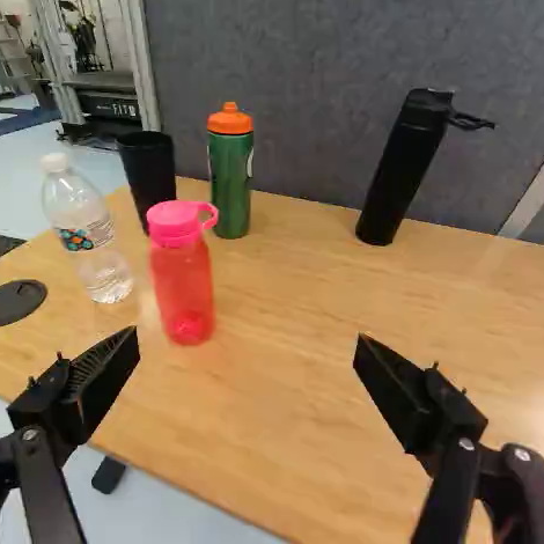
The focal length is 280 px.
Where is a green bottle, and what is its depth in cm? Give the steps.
Location: (230, 190)
Endpoints: (229, 102), (229, 239)
Size in the image = 239 − 102 = 137 px
Real size ≈ 22.2 cm
Depth = focal length × real size ÷ size in the image = 280 × 22.2 ÷ 137 = 45.4 cm
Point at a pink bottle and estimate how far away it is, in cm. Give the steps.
Location: (181, 277)
Endpoints: (152, 273), (211, 273)
Size in the image = 211 − 152 = 59 px
Real size ≈ 6.2 cm
Depth = focal length × real size ÷ size in the image = 280 × 6.2 ÷ 59 = 29.4 cm
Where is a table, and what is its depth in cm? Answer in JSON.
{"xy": [293, 450], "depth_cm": 27.1}
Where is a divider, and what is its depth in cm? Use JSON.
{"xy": [306, 94], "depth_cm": 56.9}
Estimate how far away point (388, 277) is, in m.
0.466
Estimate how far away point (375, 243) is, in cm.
53.5
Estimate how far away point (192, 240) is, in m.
0.268
